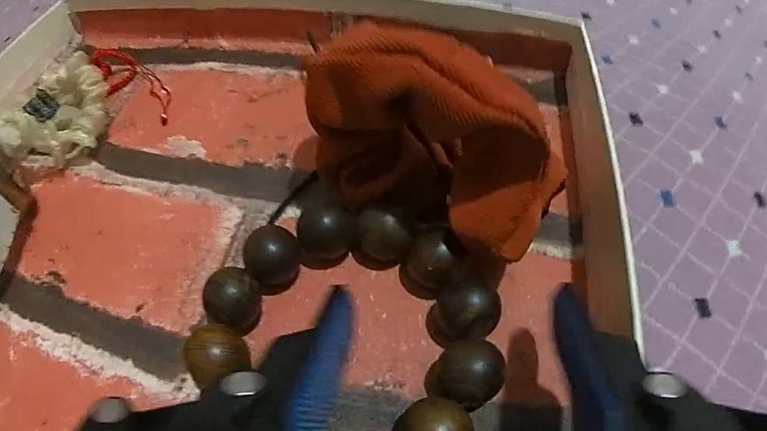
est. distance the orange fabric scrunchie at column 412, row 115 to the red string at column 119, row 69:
0.208 metres.
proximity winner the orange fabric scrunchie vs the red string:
The orange fabric scrunchie.
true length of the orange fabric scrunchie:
0.079 metres.
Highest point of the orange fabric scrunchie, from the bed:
0.072 metres.
